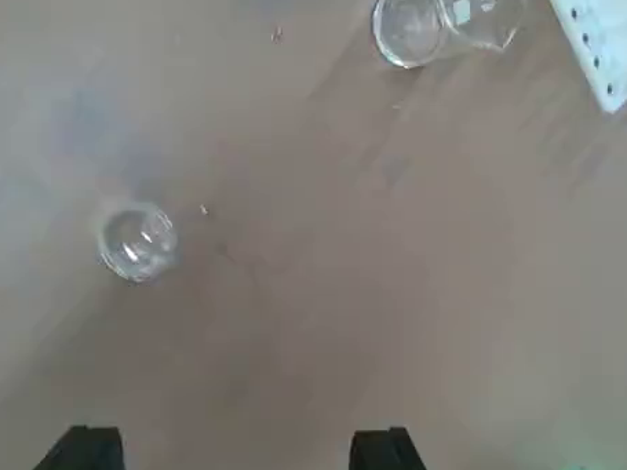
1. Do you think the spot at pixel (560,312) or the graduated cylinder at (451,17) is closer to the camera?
The graduated cylinder at (451,17).
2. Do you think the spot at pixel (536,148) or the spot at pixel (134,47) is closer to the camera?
The spot at pixel (134,47).
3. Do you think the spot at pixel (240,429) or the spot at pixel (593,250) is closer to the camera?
The spot at pixel (240,429).
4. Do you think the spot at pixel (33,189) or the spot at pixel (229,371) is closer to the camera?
The spot at pixel (33,189).
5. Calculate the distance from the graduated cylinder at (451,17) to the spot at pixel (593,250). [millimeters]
Roughly 295 mm.
